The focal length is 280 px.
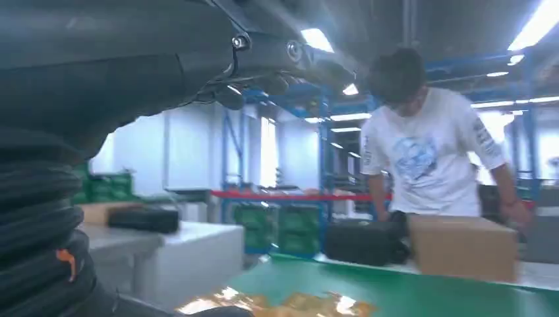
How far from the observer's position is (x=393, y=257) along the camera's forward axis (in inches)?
31.64

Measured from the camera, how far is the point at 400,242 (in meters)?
0.84
